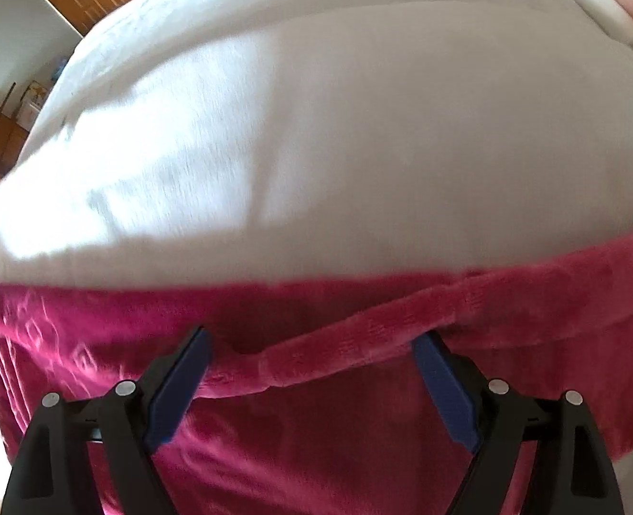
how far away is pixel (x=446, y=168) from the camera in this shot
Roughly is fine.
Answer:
11 cm.
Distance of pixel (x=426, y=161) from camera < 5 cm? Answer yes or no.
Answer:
No.
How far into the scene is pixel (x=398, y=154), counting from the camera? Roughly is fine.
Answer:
12 cm.
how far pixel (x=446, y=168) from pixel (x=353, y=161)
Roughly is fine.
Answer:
4 cm.
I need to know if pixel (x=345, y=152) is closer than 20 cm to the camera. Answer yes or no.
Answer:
Yes.
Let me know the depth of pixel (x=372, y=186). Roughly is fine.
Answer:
12 cm.
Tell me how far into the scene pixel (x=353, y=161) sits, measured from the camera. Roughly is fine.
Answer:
12 cm.
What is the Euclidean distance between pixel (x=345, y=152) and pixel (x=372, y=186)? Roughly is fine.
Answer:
2 cm.
